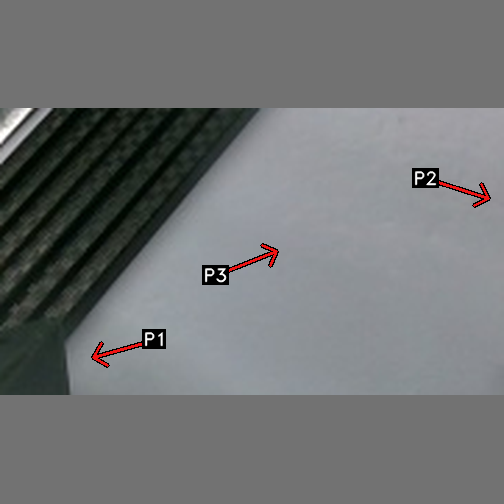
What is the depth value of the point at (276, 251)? 12.1 cm.
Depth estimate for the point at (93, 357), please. Around 10.9 cm.
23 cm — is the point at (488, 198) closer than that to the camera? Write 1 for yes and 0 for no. 1
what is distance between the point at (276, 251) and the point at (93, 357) The distance is about 4.1 cm.
